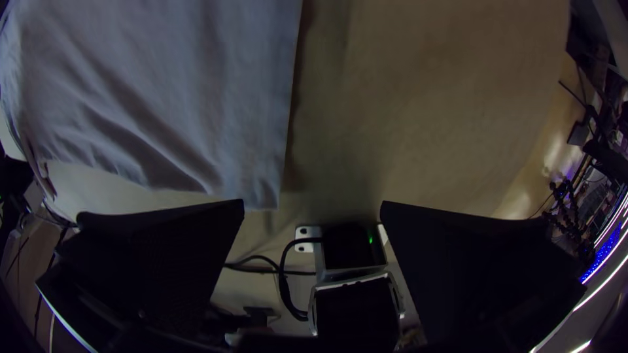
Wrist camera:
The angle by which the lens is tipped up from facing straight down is 41 degrees.
